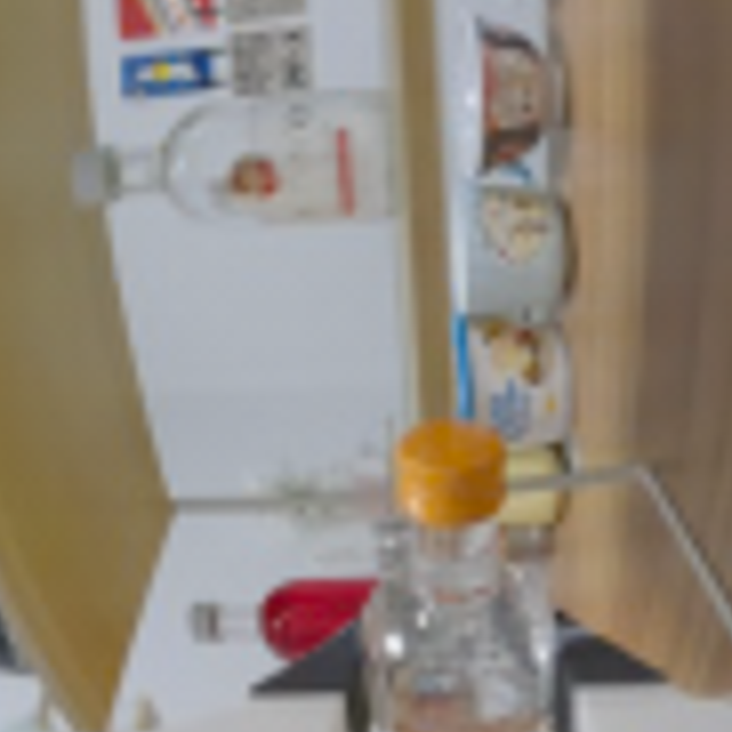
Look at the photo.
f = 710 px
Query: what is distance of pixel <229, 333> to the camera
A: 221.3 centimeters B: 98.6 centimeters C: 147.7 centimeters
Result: A
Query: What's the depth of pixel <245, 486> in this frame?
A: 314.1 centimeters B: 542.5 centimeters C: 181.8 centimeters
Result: C
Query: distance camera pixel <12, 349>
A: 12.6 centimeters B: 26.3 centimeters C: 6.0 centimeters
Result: B
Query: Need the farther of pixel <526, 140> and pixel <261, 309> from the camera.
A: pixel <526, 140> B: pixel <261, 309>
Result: B
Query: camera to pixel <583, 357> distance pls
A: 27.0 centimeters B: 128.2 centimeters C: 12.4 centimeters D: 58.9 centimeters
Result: D
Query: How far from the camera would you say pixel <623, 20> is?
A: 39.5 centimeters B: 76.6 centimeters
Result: A
